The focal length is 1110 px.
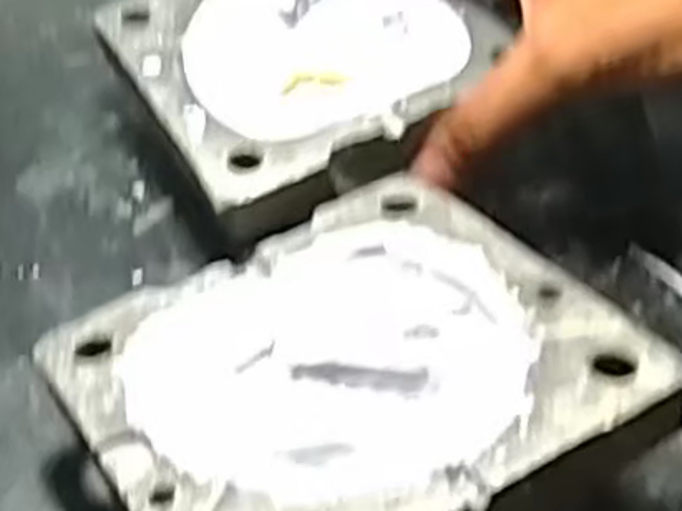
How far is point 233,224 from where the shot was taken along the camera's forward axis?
0.345 m

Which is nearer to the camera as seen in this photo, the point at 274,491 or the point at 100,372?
the point at 274,491

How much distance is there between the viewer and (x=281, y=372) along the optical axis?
274 millimetres

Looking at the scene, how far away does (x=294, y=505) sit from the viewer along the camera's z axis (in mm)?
248

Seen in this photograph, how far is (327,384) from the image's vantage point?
0.893 ft

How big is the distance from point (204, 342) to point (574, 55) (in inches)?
5.41

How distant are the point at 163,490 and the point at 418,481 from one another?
2.28 inches

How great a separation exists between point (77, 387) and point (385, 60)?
0.167 m

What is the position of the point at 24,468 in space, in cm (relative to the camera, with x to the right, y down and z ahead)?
(-9.0, 6.0, 31.7)

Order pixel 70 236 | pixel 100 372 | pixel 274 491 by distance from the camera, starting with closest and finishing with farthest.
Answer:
pixel 274 491 < pixel 100 372 < pixel 70 236

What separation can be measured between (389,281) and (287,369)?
0.146 ft

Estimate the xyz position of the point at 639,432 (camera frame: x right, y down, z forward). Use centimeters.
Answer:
(6.9, 4.0, 26.8)

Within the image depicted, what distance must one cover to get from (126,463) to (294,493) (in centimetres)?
4.3

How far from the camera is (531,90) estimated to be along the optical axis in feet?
1.109

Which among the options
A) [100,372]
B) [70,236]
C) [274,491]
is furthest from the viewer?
[70,236]

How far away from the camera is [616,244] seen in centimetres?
37.6

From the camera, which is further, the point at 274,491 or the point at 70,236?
the point at 70,236

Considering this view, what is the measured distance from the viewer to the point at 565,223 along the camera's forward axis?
0.387 m

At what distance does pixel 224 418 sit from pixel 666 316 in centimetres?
16.0

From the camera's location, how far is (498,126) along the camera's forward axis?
1.135 ft

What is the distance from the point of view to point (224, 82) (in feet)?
1.251

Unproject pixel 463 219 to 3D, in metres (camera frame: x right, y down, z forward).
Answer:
(0.036, -0.011, 0.329)
